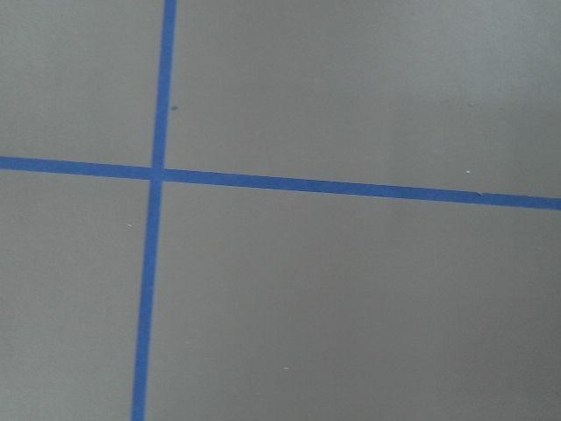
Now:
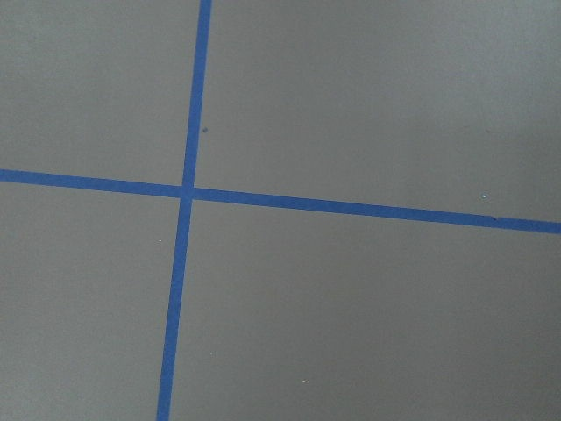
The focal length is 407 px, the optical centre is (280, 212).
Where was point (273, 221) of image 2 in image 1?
[250, 202]
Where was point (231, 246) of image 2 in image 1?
[206, 229]
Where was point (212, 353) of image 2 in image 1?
[188, 342]
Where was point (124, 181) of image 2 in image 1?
[89, 164]
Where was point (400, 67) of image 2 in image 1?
[378, 39]
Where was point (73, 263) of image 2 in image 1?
[36, 251]
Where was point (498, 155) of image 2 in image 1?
[481, 129]
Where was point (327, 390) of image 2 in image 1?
[310, 378]
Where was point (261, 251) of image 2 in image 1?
[237, 234]
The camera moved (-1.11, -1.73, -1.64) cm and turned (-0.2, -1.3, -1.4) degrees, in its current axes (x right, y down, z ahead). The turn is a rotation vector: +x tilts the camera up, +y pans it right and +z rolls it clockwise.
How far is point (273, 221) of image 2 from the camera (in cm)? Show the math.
Match in image 1: (250, 202)
Lens distortion: small
With the camera's turn undone = (250, 202) rotated by (0.2, 1.3, 1.4) degrees = (260, 200)
Parallax in y = 200 − 221 = -21 px
Pixels from centre = 200 − 212 = -12 px
Depth = (focal length × move down − pixels from centre × move ahead) / parallax = (407 × (-1.73) − (-12) × (-1.64)) / (-21) = (-704.11 − 19.68) / (-21) = -723.79 / (-21) = 34.5 cm
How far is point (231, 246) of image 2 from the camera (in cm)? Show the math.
Match in image 1: (206, 229)
Lens distortion: small
With the camera's turn undone = (206, 229) rotated by (0.2, 1.3, 1.4) degrees = (215, 226)
Parallax in y = 226 − 246 = -20 px
Pixels from centre = 226 − 212 = 14 px
Depth = (focal length × move down − pixels from centre × move ahead) / parallax = (407 × (-1.73) − 14 × (-1.64)) / (-20) = (-704.11 − (-22.96)) / (-20) = -681.15 / (-20) = 34.1 cm
